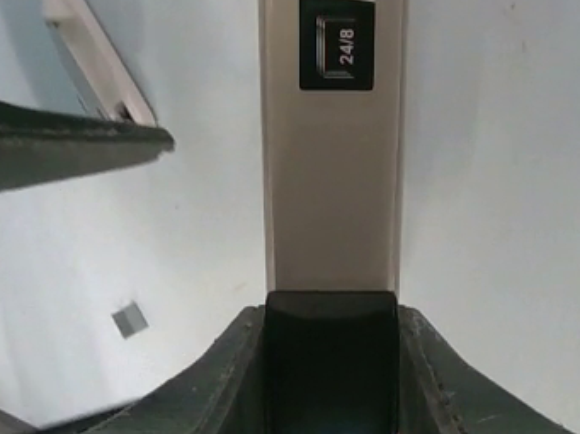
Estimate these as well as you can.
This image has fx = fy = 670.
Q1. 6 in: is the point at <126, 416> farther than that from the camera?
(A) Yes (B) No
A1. (B) No

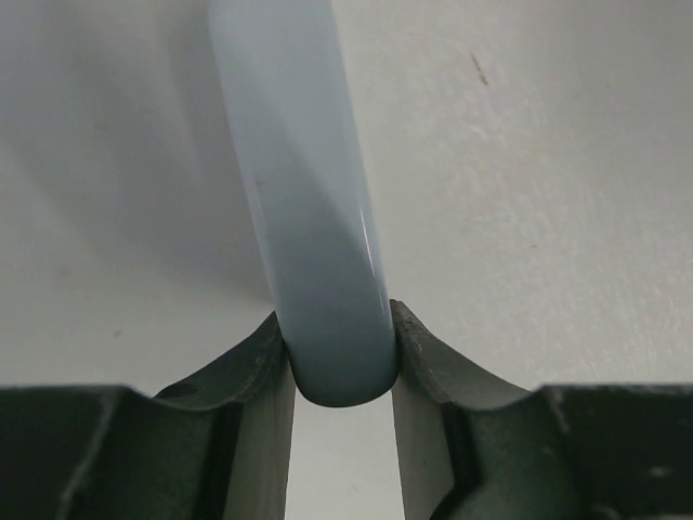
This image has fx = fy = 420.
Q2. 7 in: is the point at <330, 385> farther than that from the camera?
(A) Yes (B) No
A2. (B) No

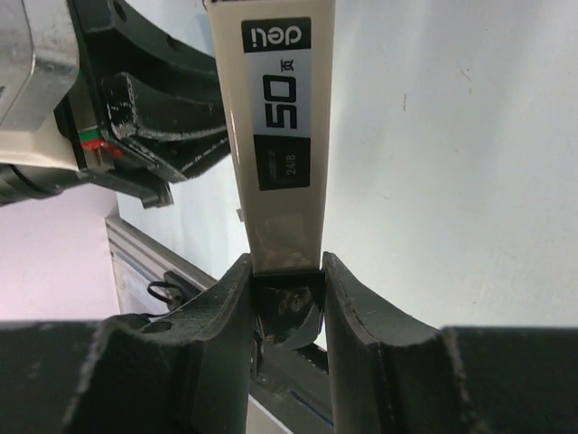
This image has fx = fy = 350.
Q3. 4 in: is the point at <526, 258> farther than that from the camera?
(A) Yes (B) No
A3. (A) Yes

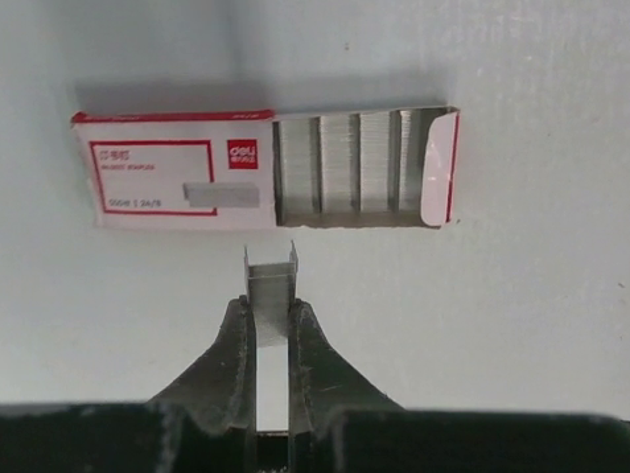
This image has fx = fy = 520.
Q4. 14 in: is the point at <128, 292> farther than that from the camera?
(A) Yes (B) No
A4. (B) No

